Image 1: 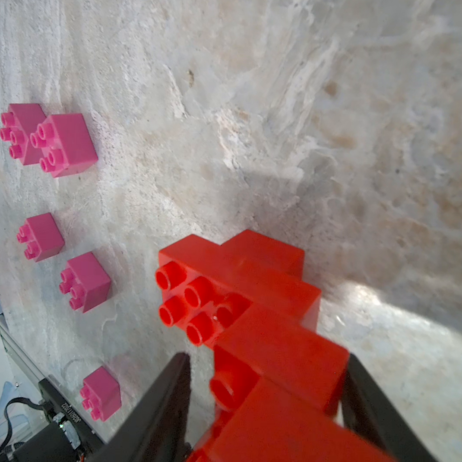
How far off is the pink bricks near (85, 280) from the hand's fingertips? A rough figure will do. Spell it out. nineteen centimetres
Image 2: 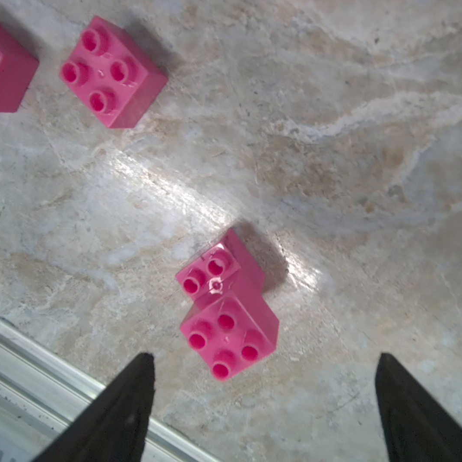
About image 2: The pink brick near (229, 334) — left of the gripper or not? yes
